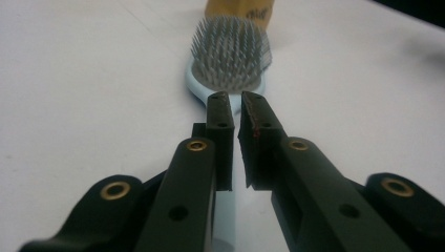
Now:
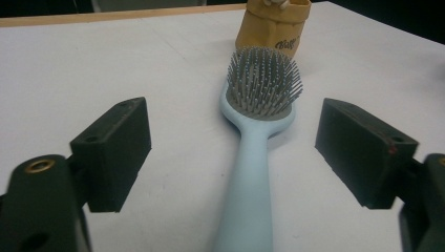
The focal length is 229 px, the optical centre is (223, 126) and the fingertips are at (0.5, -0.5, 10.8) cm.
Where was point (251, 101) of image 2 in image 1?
[217, 74]
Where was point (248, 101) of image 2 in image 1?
[214, 74]
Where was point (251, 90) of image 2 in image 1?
[217, 62]
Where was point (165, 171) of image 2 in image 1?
[123, 152]
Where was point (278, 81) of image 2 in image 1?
[246, 52]
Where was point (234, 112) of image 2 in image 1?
[200, 86]
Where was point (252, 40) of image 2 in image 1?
[221, 8]
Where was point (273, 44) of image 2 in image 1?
[243, 13]
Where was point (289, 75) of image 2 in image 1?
[258, 46]
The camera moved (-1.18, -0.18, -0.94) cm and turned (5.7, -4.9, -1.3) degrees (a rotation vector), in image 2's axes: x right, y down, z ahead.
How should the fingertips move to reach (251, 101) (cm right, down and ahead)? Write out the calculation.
In image 1: (217, 74)
Lens distortion: small
Corrected for the turn = (217, 74) rotated by (-5.7, 4.9, 1.3) degrees = (237, 98)
Parallax in x = 237 - 251 = -14 px
Pixels from centre = 237 - 223 = 14 px
Depth = (focal length × move right - pixels from centre × move ahead) / parallax = (229 × (-1.18) - 14 × (-0.94)) / (-14) = (-270.22 - (-13.16)) / (-14) = -257.06 / (-14) = 18.4 cm
Right of the camera = (x - centre x) × depth / focal length = (251 - 223) × 18.4 / 229 = 2.2 cm
Down from the camera = (y - centre y) × depth / focal length = (101 - 126) × 18.4 / 229 = -2.0 cm
From the fingertips = (right, down, depth) - fingertips = (2.2, -2.0, 18.4) - (0.5, -0.5, 10.8) = (1.7, -1.5, 7.6) cm
Would the fingertips close on that exact spot? no
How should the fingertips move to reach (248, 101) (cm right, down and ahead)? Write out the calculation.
In image 1: (214, 74)
Lens distortion: small
Corrected for the turn = (214, 74) rotated by (-5.7, 4.9, 1.3) degrees = (235, 98)
Parallax in x = 235 - 248 = -13 px
Pixels from centre = 235 - 223 = 12 px
Depth = (focal length × move right - pixels from centre × move ahead) / parallax = (229 × (-1.18) - 12 × (-0.94)) / (-13) = (-270.22 - (-11.28)) / (-13) = -258.94 / (-13) = 19.9 cm
Right of the camera = (x - centre x) × depth / focal length = (248 - 223) × 19.9 / 229 = 2.2 cm
Down from the camera = (y - centre y) × depth / focal length = (101 - 126) × 19.9 / 229 = -2.2 cm
From the fingertips = (right, down, depth) - fingertips = (2.2, -2.2, 19.9) - (0.5, -0.5, 10.8) = (1.7, -1.7, 9.1) cm
Would the fingertips close on that exact spot? no
